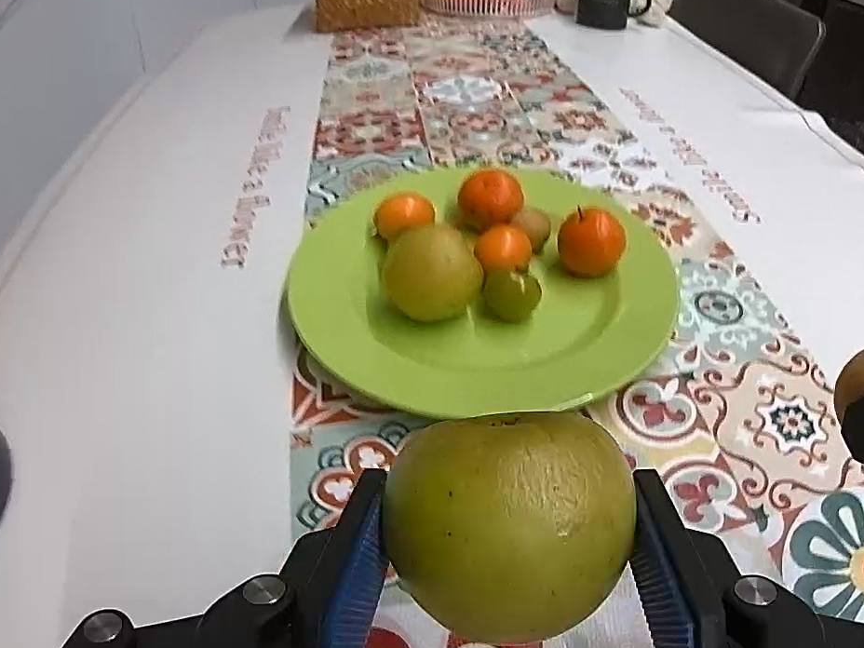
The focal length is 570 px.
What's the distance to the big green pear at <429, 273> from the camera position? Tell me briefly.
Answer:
From the viewpoint of this photo, the big green pear at <429, 273> is 27.5 cm away.
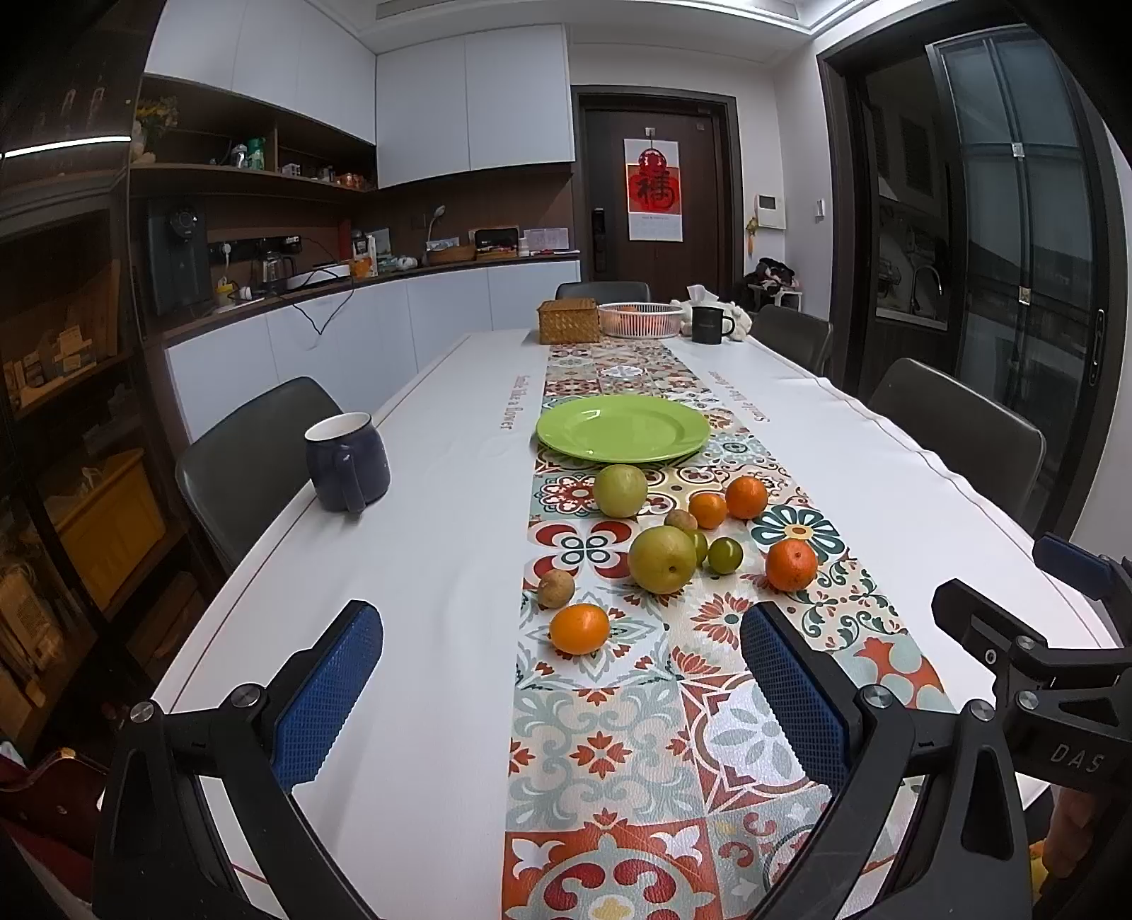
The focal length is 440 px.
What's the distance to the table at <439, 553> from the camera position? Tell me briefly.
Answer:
From the viewpoint of this photo, the table at <439, 553> is 36.2 cm away.
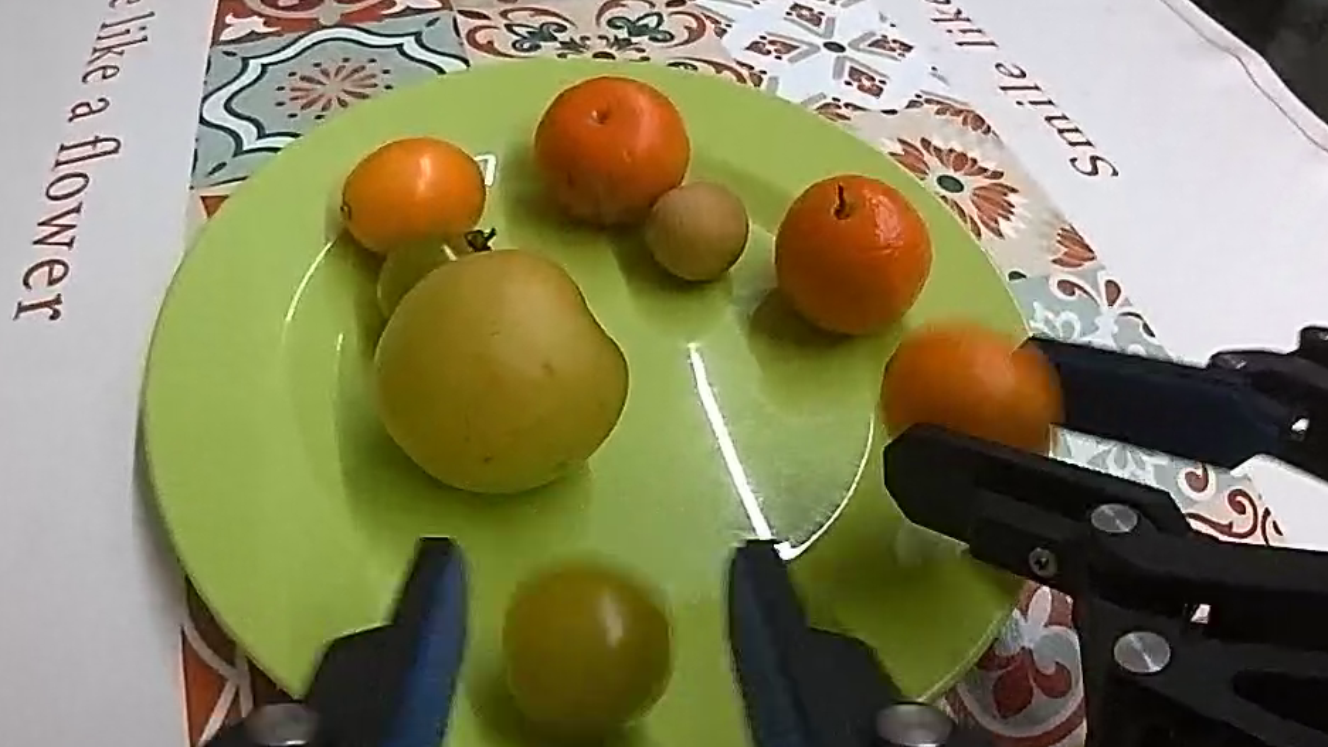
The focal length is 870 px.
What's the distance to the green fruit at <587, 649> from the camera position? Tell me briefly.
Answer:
From the viewpoint of this photo, the green fruit at <587, 649> is 11.7 cm away.
